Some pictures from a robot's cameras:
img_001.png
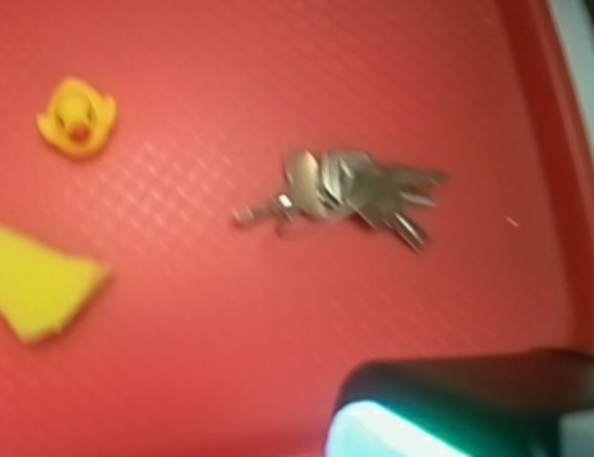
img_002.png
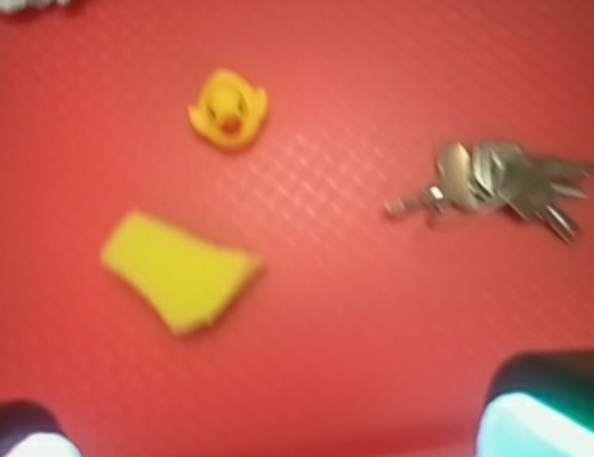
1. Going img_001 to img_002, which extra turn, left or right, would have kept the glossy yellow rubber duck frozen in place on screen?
Right
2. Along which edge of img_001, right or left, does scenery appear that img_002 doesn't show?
Right
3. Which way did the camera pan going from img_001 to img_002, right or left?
Left
